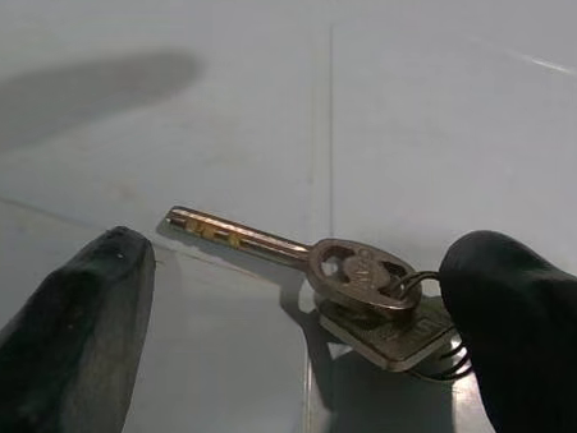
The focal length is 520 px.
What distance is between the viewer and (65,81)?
13.3 cm

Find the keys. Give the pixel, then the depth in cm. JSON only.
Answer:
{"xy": [360, 294], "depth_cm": 10.6}

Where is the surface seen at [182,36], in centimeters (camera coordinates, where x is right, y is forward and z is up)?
(-3.2, 15.4, 5.3)

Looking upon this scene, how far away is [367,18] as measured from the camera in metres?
0.18

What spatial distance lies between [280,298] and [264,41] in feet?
0.29

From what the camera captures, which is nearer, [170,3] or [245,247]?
[245,247]

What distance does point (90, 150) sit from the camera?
0.402ft

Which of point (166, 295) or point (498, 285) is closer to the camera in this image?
point (498, 285)

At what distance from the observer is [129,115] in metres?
0.13

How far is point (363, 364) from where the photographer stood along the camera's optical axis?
111 mm

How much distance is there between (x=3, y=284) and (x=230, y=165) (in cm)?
5.8

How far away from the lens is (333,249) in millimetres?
116

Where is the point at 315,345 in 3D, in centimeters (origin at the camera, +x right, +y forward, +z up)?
(0.5, 10.8, -2.7)

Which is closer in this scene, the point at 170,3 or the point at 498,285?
the point at 498,285

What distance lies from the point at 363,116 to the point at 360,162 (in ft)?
0.06

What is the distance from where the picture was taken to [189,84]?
0.471 feet

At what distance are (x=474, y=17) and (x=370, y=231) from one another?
11.8 centimetres

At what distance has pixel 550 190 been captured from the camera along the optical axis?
15.6 centimetres
